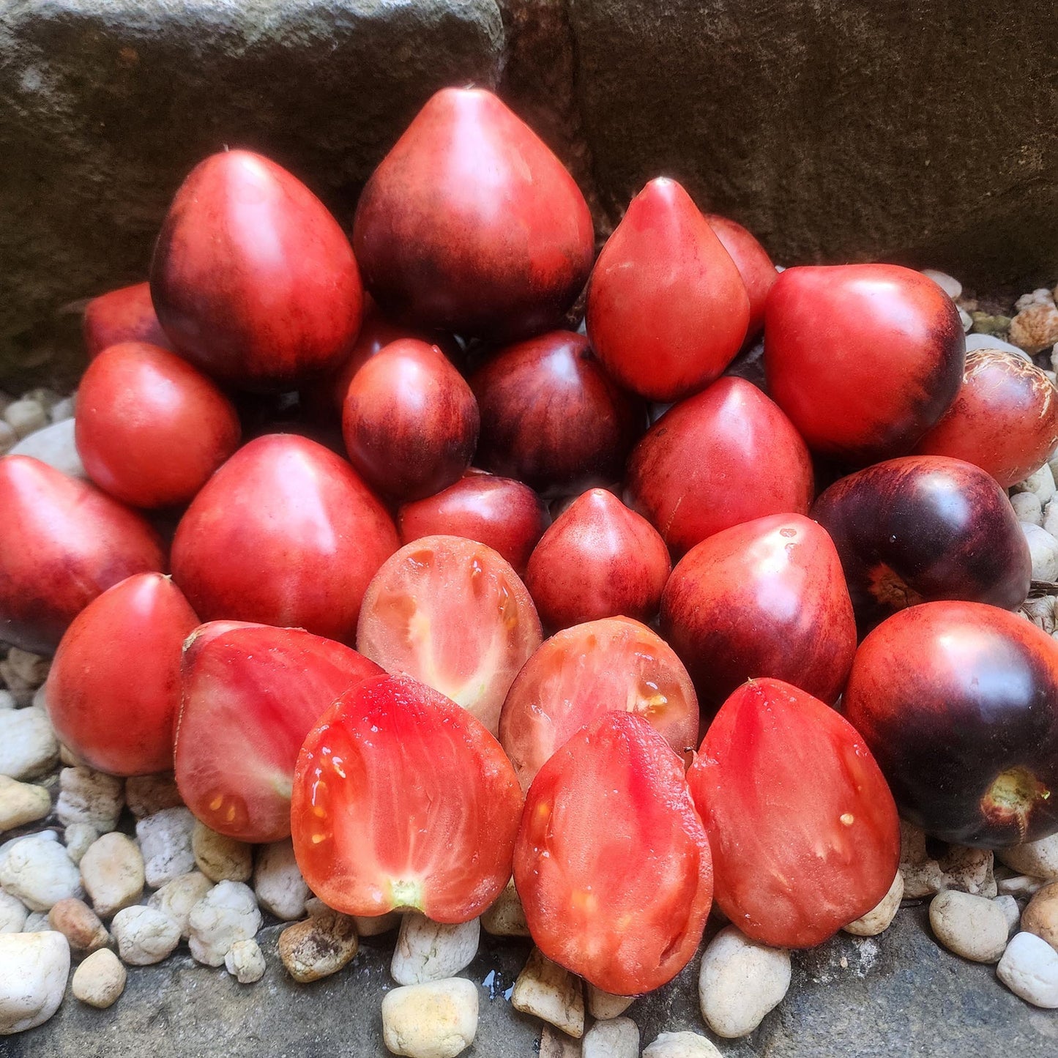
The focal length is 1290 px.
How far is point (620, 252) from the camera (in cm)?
44.1
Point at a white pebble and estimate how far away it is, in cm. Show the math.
Position in the image: (222, 922)
Opposite edges: (196, 958), (247, 886)
Size in the image = √((247 − 196)² + (958 − 886)²) = 88 px
Physical size ≈ 2.7 cm
Distance from the camera = focal length × physical size / size in the image = 1290 × 2.7 / 88 = 39.6 cm
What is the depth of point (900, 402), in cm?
43.7
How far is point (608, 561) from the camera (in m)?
0.417
